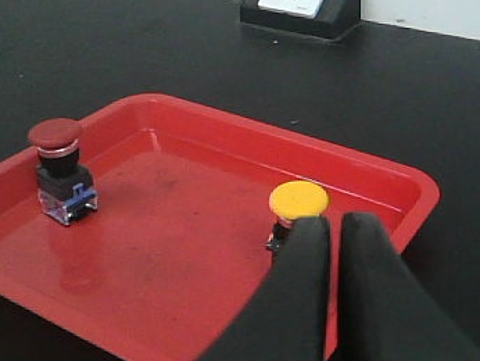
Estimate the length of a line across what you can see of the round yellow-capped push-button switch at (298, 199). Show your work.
Real size ~ 3.8 cm
Opposite edges: (271, 206), (326, 193)
Size in pixels = sqrt((326 - 271)**2 + (206 - 193)**2) = 57 px
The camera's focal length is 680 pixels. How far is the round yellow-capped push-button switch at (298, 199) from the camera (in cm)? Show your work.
Depth = focal length * real size / size in pixels = 680 * 3.8 / 57 = 45.3 cm
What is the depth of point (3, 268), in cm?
49.4
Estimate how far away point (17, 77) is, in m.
0.79
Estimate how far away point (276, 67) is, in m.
0.82
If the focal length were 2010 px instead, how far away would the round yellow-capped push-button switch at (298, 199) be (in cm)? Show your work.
Depth = focal length * real size / size in pixels = 2010 * 3.8 / 57 = 134.0 cm
